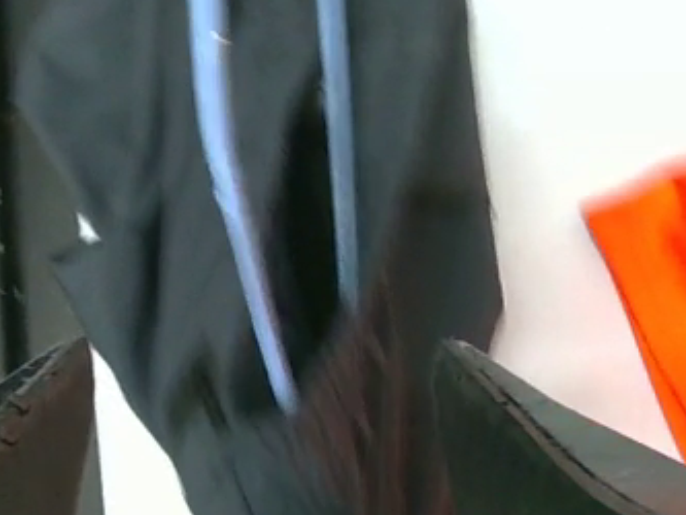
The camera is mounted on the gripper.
In camera coordinates, the spot at pixel (427, 275) has a depth of 34.3 centimetres.
The 3D distance between the spot at pixel (427, 275) and the spot at pixel (277, 301) comes to 6.4 centimetres.
From the viewpoint of this photo, the spot at pixel (165, 130) is 35.0 centimetres away.
